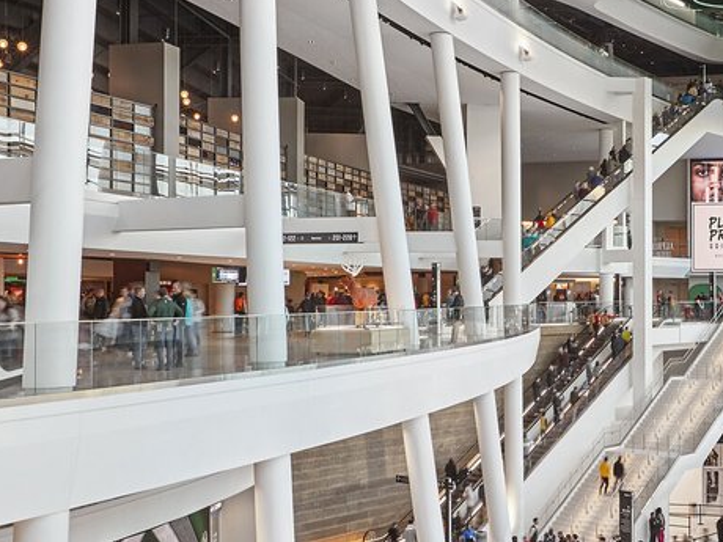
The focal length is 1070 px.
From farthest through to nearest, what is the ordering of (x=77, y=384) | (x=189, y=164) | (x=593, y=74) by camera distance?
(x=593, y=74), (x=189, y=164), (x=77, y=384)

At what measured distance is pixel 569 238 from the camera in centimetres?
2469

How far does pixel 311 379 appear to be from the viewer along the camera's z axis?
36.9 ft

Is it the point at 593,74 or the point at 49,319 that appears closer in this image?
the point at 49,319

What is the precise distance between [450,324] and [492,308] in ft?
7.71

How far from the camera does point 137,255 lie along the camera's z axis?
69.1ft

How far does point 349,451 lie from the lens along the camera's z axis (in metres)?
22.6

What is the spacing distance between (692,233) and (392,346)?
23.6m

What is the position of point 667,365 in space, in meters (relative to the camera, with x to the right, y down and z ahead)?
(8.47, 2.62, 28.58)

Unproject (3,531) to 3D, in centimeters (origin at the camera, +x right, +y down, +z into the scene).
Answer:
(-407, 306, 1327)

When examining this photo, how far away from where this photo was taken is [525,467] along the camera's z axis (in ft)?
75.0

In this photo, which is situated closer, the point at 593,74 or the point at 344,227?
the point at 344,227

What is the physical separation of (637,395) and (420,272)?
10356mm

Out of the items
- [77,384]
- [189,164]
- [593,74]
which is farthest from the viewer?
[593,74]

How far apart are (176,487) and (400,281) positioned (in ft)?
13.2

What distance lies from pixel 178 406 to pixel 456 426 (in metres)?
16.7

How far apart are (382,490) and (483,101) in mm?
10369

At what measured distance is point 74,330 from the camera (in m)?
8.58

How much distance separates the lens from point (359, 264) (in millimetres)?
23498

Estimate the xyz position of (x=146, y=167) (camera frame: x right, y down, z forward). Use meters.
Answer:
(-3.71, -1.83, 20.21)

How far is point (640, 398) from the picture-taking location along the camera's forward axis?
80.9 ft

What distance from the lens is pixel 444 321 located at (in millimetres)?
15137
